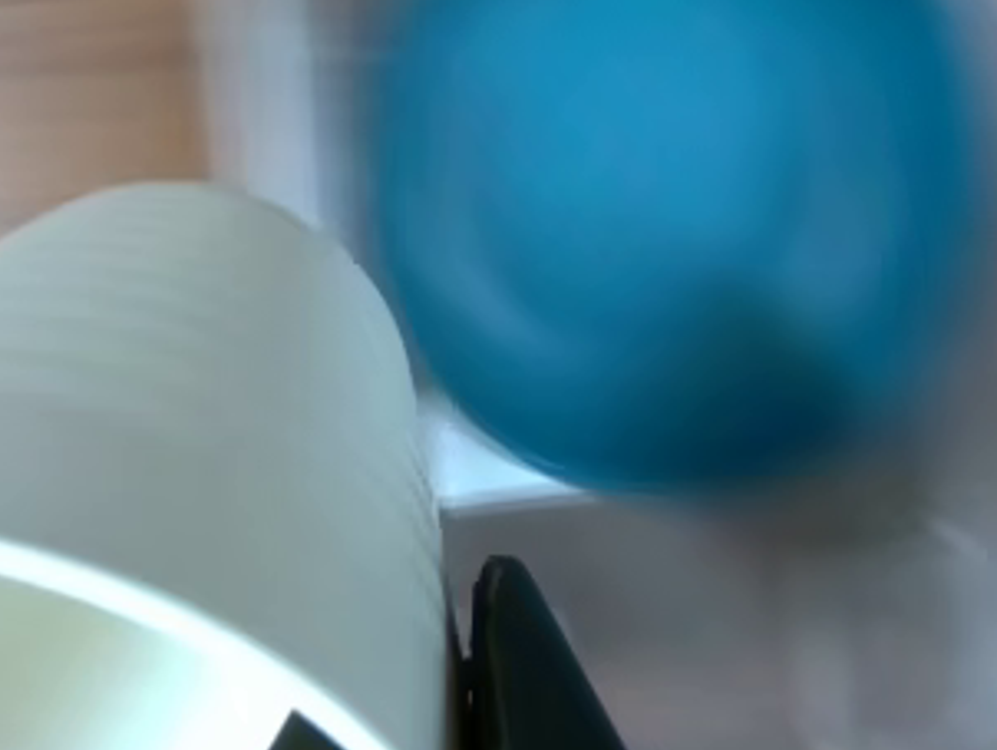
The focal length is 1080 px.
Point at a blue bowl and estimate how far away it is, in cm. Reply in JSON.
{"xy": [675, 123], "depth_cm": 37.2}
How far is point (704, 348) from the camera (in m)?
0.373
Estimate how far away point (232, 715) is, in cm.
12.2
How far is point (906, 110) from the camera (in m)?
0.366
